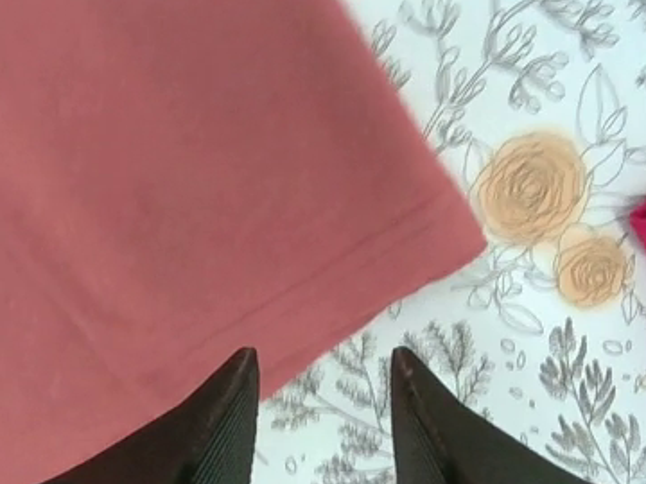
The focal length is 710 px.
which way to nudge the arm for the red cloth @ <83, 142>, left or right
=> Left.
